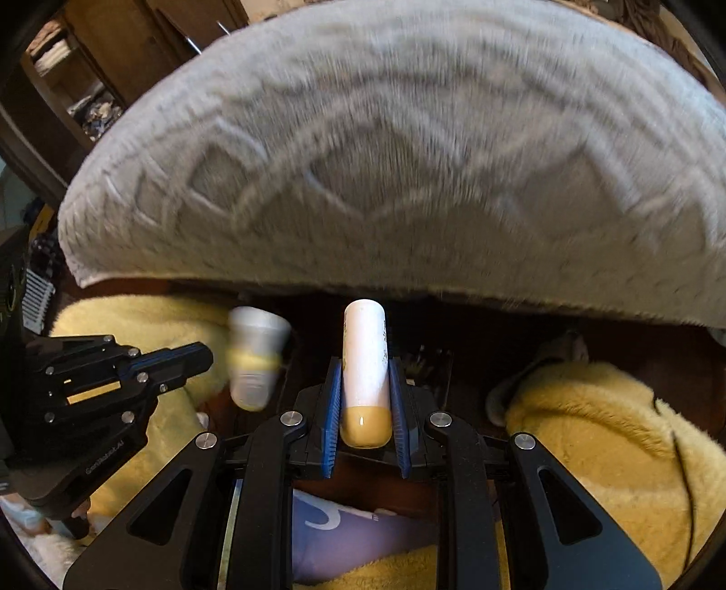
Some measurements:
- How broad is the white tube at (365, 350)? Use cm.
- 1.8 cm
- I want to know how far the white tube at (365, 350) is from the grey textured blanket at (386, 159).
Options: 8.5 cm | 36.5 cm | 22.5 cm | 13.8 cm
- 8.5 cm
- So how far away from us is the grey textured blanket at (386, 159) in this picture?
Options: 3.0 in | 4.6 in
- 4.6 in
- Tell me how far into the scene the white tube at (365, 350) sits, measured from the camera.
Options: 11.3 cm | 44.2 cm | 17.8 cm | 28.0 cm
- 11.3 cm
